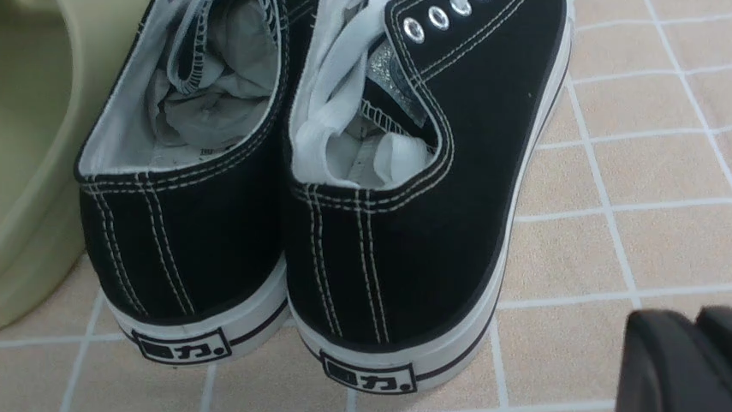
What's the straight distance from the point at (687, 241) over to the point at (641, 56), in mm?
About 112 mm apart.
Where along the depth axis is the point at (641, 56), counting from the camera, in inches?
14.0 in.
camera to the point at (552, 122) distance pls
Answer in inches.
Its depth is about 13.0 in.
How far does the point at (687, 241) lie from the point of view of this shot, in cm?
It's about 27.9 cm away.
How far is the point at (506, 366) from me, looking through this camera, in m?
Roughly 0.254 m from the viewpoint.
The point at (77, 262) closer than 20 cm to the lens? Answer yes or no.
No
